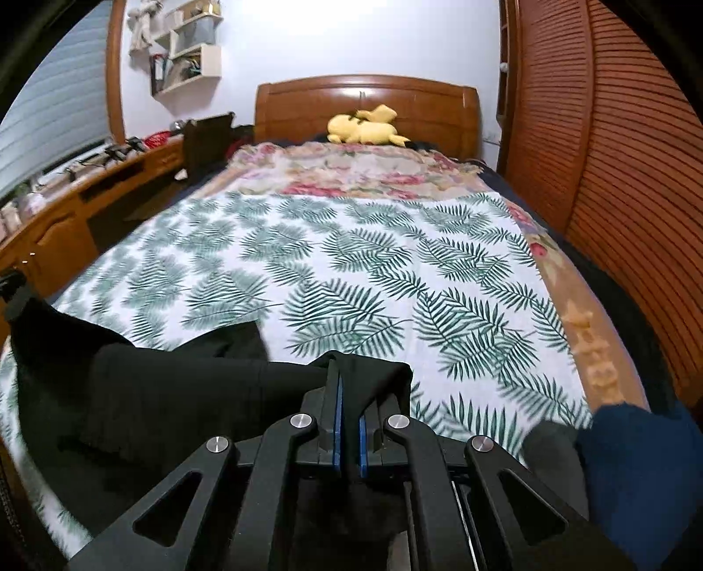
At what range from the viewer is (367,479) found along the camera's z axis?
7.1 centimetres

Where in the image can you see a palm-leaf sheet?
(352, 264)

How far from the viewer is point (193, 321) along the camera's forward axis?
39.4 cm

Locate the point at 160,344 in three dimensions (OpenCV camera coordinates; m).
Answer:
(-0.285, 0.083, 0.350)

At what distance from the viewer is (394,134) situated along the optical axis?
1.504 meters

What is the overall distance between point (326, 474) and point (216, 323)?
0.377 metres

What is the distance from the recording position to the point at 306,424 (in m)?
0.080

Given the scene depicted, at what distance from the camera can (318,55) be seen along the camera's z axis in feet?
4.252

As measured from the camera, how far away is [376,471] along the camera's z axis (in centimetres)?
7.0

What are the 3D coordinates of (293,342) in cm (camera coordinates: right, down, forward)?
(-6.9, 7.0, 36.3)

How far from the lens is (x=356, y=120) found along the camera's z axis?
1.504 meters

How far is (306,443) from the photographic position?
77mm
